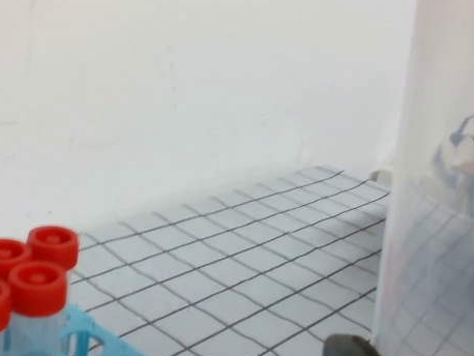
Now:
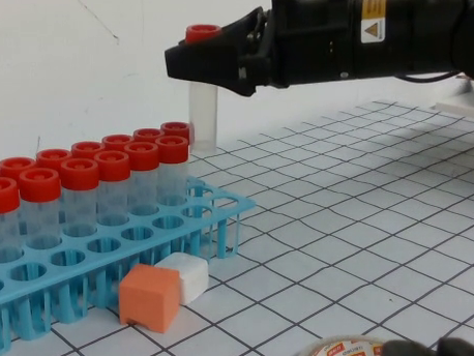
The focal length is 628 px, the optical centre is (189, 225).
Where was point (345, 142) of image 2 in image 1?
[287, 227]
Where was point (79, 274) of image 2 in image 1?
out of view
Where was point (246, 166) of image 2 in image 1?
[161, 259]
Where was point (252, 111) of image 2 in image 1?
[175, 176]
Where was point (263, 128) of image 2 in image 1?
[187, 198]
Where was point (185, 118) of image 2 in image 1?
[85, 185]
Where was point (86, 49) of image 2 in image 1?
out of view
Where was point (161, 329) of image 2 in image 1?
out of view
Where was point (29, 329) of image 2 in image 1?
out of view
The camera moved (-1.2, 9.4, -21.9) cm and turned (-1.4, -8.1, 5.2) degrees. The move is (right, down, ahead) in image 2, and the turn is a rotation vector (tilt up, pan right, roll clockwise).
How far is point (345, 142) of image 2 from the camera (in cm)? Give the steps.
Match in image 1: (287, 227)
Lens distortion: small
Corrected for the turn = (287, 227) rotated by (1.4, 8.1, -5.2) degrees = (380, 198)
Shift in y = 198 - 142 = 56 px
Pixels from centre = 198 - 225 = -27 px
Depth = (focal length · move down - pixels from centre · move ahead) / shift = (628 · 9.4 - (-27) · (-21.9)) / 56 = (5903.2 - 591.3) / 56 = 5311.9 / 56 = 94.9 cm
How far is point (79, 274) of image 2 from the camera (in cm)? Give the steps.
Match in image 1: out of view, so can't triangulate
Estimated depth ≈ 46.9 cm
